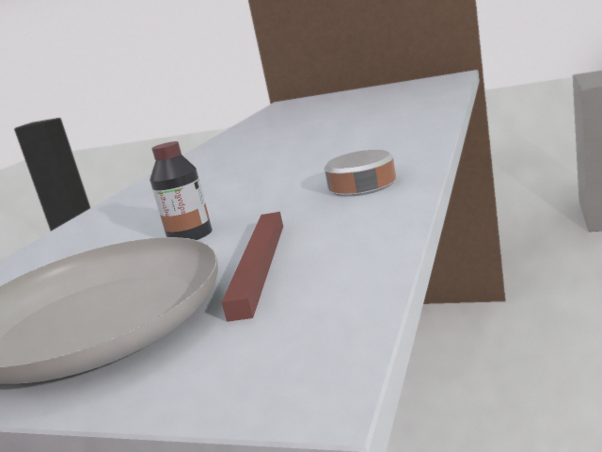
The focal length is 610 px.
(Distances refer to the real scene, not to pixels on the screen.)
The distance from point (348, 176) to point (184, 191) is 0.189 metres.
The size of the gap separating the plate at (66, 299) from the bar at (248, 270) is 0.012 metres.
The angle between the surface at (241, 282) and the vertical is 90°.
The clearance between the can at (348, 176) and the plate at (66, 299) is 0.209 metres.
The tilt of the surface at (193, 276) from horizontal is 26°.
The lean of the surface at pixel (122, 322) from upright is 90°.
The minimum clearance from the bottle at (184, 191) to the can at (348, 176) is 0.149 metres.
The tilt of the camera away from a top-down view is 71°.
